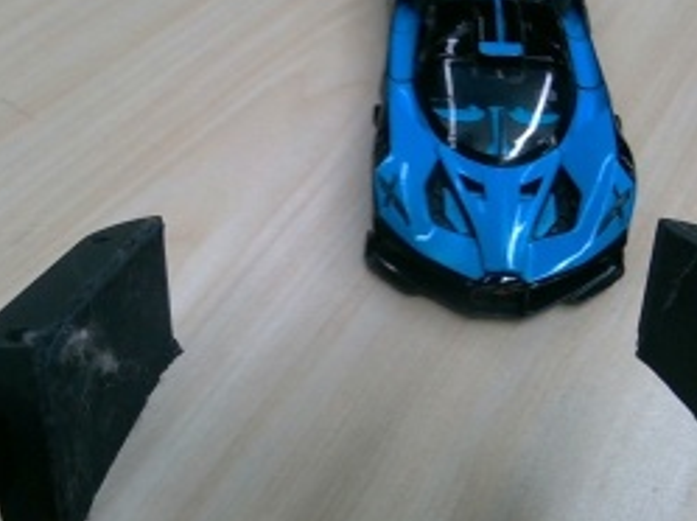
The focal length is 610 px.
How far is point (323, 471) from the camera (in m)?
0.13
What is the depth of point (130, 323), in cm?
8.4
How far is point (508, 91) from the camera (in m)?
0.17
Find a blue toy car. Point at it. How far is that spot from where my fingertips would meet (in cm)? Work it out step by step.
Where the fingertips would meet: at (404, 250), depth ~ 11.4 cm
Blue toy car: at (502, 158), depth ~ 15.8 cm
Ahead = object depth - fingertip depth = 15.8 - 11.4 = 4.4 cm
Right of the fingertips ~ 2.9 cm
Down from the fingertips ~ -2.1 cm
Distance = sqrt(ahead**2 + right**2 + down**2) = sqrt(4.4**2 + 2.9**2 + (-2.1)**2) = 5.7 cm
